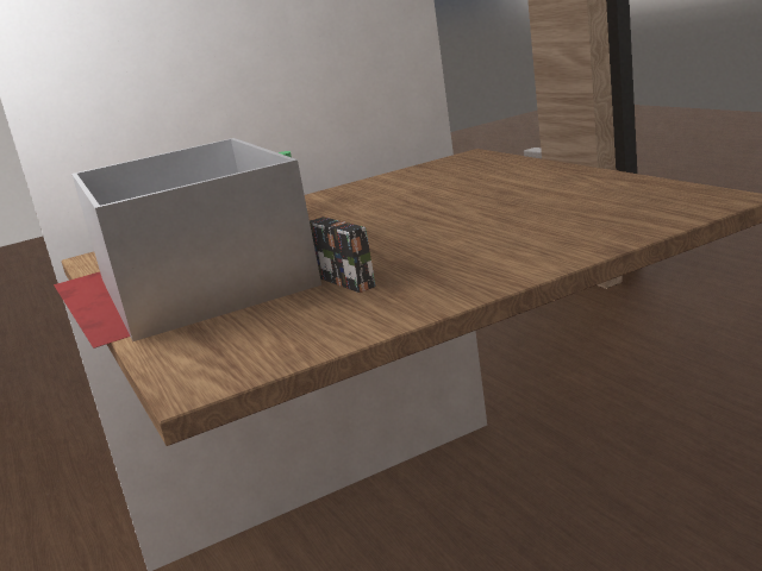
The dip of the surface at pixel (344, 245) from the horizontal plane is 89°.
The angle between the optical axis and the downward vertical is 70°.
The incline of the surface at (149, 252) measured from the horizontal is 90°.
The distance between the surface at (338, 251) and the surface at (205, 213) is 18 centimeters.
